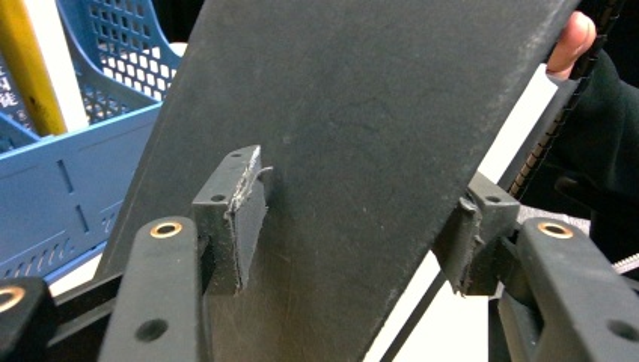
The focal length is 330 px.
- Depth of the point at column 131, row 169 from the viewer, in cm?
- 23.5 cm
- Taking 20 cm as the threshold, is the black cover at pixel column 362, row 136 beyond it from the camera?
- no
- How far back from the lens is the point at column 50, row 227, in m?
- 0.201 m
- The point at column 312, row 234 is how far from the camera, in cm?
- 9.6 cm
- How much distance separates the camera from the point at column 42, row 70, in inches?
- 8.4 in
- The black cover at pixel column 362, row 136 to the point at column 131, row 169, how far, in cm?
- 20.6 cm
